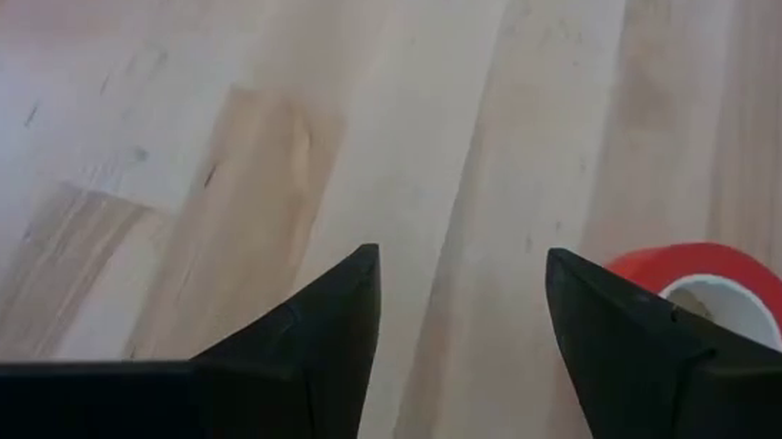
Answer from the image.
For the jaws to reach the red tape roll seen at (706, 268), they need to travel 8 cm to the right, 2 cm down and 3 cm forward.
